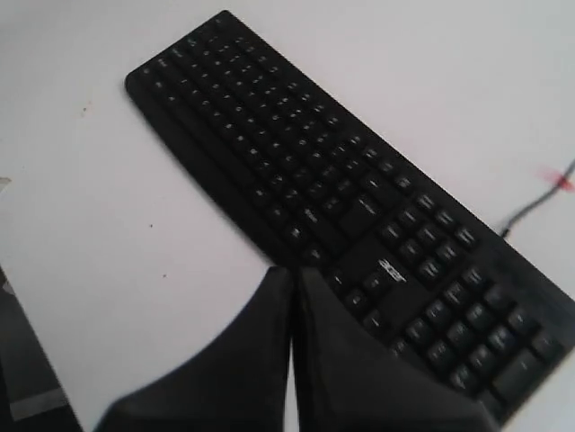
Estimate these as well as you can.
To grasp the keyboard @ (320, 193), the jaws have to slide right.
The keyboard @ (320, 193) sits 36.6cm from the camera.
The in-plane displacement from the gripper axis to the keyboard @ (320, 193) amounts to 2.9cm right and 5.1cm down.
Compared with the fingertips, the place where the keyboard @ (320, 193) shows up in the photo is higher.
